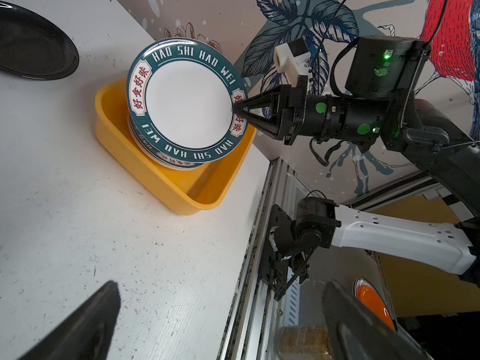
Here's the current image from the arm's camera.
(1) Give the depth of the yellow plastic bin located at column 193, row 188 relative to the camera. Round it. Reply in plain English.
Solution: The camera is 43 cm from the yellow plastic bin located at column 193, row 188.
(2) Left/right offset of the yellow plastic bin located at column 193, row 188 with respect to the end effector? Round it. Reply in plain English.
Solution: Looks like 5 cm left.
